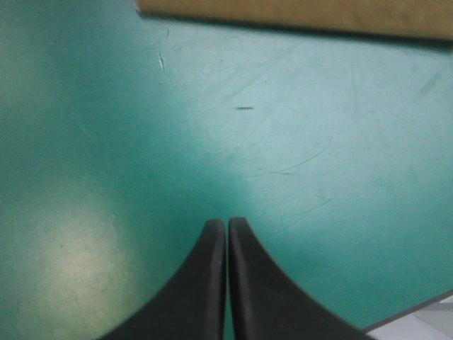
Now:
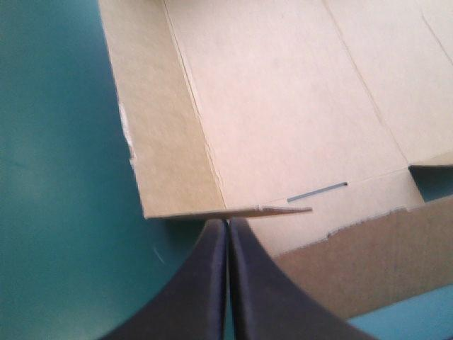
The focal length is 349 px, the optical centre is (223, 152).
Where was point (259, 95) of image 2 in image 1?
out of view
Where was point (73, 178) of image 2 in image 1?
out of view
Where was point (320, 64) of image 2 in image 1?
out of view
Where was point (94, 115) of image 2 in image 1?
out of view
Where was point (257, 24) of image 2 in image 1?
out of view
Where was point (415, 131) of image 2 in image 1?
out of view
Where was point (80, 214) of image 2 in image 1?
out of view
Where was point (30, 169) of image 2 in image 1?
out of view
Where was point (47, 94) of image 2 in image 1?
out of view
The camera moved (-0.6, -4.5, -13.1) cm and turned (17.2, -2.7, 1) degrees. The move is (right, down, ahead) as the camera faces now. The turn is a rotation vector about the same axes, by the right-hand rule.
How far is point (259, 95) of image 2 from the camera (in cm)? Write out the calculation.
In image 1: out of view, so can't triangulate
Estimated depth ≈ 36.7 cm
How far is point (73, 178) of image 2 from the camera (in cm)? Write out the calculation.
In image 1: out of view, so can't triangulate
Estimated depth ≈ 34.4 cm
